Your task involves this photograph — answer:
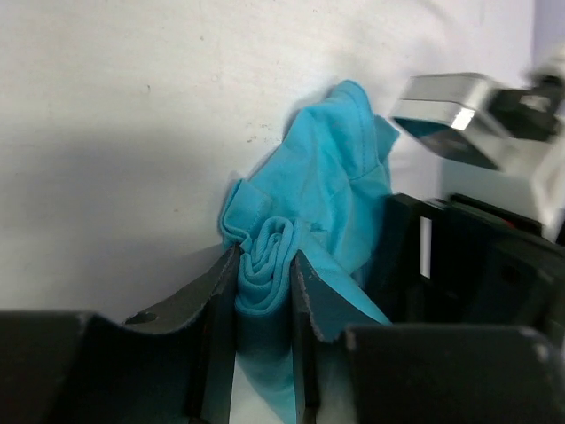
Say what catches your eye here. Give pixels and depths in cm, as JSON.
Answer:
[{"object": "tight roll", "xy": [264, 265], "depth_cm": 13.5}]

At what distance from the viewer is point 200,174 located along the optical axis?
142 mm

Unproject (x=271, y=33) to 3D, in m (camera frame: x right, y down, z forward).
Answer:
(-0.005, -0.084, 0.163)

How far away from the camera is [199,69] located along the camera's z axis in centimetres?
13.8

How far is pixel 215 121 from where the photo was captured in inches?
5.70

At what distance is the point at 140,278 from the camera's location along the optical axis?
0.127 m

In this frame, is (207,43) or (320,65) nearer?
(207,43)

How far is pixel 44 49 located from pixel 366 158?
14.8cm

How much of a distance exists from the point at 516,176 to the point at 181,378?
17.8 centimetres

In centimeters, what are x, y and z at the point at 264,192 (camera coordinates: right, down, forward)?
(-0.8, -0.9, 15.7)

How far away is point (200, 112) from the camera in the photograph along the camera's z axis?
140 millimetres

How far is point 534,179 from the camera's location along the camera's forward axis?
0.163 m

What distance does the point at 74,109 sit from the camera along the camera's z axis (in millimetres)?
108

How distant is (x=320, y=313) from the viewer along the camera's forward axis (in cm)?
7.9

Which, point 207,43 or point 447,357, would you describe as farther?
point 207,43

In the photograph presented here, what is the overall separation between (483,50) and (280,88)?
33.1cm

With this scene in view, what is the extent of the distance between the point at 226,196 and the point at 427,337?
0.127m

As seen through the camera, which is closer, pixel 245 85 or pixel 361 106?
pixel 245 85
